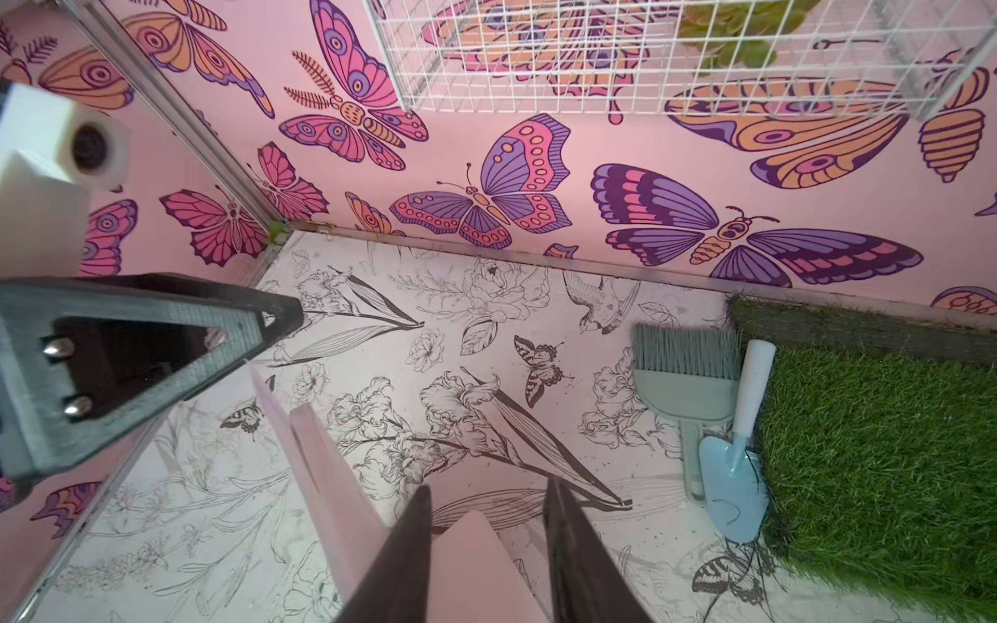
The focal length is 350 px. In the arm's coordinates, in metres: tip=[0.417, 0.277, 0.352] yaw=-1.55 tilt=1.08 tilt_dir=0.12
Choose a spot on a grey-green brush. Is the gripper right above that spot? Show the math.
Grey-green brush: pixel (685, 388)
Where the gripper would land: (547, 551)
Gap right in the image ≈ 0.176 m
Gap up in the image ≈ 0.152 m
Image right, in the arm's axes = (cos(yaw), sin(yaw)) = (cos(-1.55), sin(-1.55)) = (0.021, -1.000)
Image up, in the arm's axes = (-sin(yaw), cos(yaw)) = (1.000, 0.021)
Move = gap right · image right + gap up · image up = 0.176 · (0.021, -1.000) + 0.152 · (1.000, 0.021) = (0.156, -0.173) m
Goal = tip + move = (0.417, 0.277) + (0.156, -0.173) = (0.573, 0.104) m
Length of the move = √(0.156² + (-0.173)²) = 0.233 m
Lined up (within 0.02 m)? 0.233 ≥ 0.02, so no
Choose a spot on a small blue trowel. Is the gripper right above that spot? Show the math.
Small blue trowel: pixel (735, 485)
Where the gripper would land: (547, 551)
Gap right in the image ≈ 0.196 m
Gap up in the image ≈ 0.054 m
Image right, in the arm's axes = (cos(yaw), sin(yaw)) = (cos(-1.55), sin(-1.55)) = (0.021, -1.000)
Image up, in the arm's axes = (-sin(yaw), cos(yaw)) = (1.000, 0.021)
Move = gap right · image right + gap up · image up = 0.196 · (0.021, -1.000) + 0.054 · (1.000, 0.021) = (0.058, -0.195) m
Goal = tip + move = (0.417, 0.277) + (0.058, -0.195) = (0.475, 0.082) m
Length of the move = √(0.058² + (-0.195)²) = 0.203 m
Lined up (within 0.02 m)? 0.203 ≥ 0.02, so no
